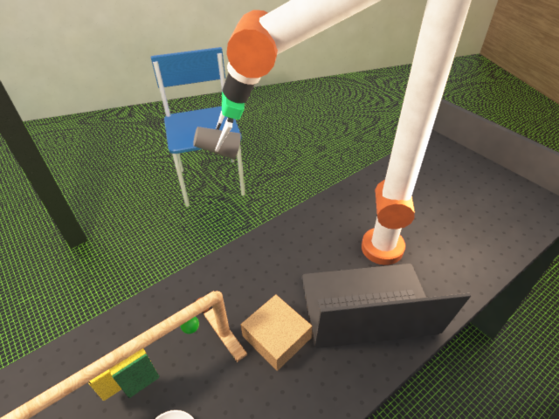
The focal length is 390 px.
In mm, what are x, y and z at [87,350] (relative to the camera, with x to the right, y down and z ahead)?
(-478, 352, 982)

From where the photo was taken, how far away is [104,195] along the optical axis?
8.875 ft

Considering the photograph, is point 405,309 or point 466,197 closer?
point 405,309

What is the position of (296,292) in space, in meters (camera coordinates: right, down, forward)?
(0.047, 0.231, 1.093)

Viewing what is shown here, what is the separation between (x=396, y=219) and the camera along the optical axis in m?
1.03

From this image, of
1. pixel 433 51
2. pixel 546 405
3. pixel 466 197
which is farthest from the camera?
pixel 546 405

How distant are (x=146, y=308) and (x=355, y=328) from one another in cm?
55.9

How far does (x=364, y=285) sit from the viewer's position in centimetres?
109.1

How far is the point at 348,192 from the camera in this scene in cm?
138.4

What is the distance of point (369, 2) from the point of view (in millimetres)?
691

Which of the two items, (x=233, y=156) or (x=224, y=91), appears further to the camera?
(x=233, y=156)

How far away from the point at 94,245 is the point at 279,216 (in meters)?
1.57

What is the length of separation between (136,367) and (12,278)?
1.87 metres

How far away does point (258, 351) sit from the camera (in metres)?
0.96

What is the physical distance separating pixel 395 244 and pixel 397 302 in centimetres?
34.0

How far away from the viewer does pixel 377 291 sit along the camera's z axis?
3.539 feet

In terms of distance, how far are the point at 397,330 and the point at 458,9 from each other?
2.259ft

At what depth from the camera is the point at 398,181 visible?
96.5 centimetres

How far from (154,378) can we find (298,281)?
44.8 cm

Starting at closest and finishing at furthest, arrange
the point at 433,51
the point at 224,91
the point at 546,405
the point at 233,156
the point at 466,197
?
1. the point at 433,51
2. the point at 224,91
3. the point at 233,156
4. the point at 466,197
5. the point at 546,405

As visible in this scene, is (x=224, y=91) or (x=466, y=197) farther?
(x=466, y=197)

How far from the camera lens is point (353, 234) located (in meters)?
1.24

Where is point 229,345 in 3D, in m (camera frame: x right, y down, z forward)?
(-0.124, 0.336, 0.974)
